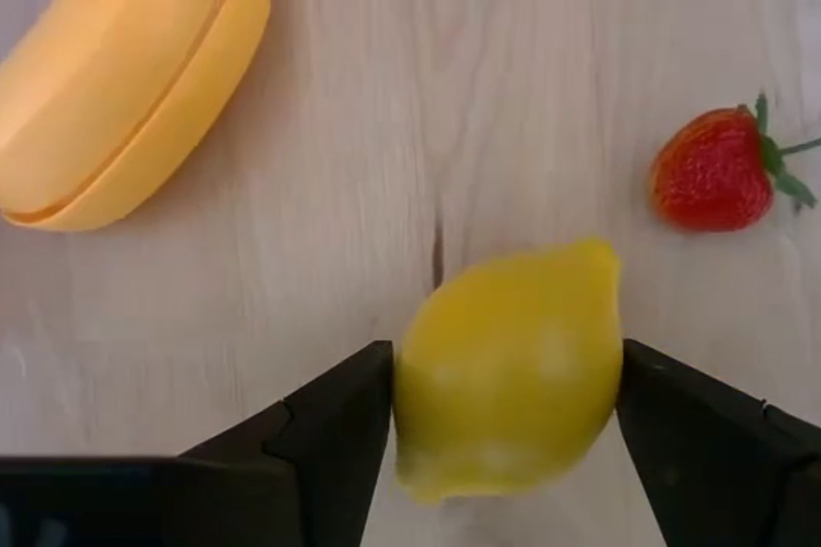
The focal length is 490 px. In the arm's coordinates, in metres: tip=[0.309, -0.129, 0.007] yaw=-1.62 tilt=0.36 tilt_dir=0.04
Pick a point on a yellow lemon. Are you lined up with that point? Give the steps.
Yellow lemon: at (511, 388)
Where the gripper would land: (491, 364)
Offset right in the picture ~ 0.002 m
Offset up in the picture ~ 0.000 m
Picture right, in the arm's axes = (cos(yaw), sin(yaw)) = (cos(-1.62), sin(-1.62)) = (-0.049, -0.999)
Picture up, in the arm's axes = (-sin(yaw), cos(yaw)) = (0.999, -0.049)
Move = offset right * picture right + offset up * picture up = 0.002 * (-0.049, -0.999) + 0.000 * (0.999, -0.049) = (0.000, -0.002) m
Target = tip + move = (0.309, -0.129) + (0.000, -0.002) = (0.309, -0.131) m
Distance to move = sqrt(0.000**2 + (-0.002)**2) = 0.002 m
Lined up (within 0.02 m)? 0.002 < 0.02, so yes
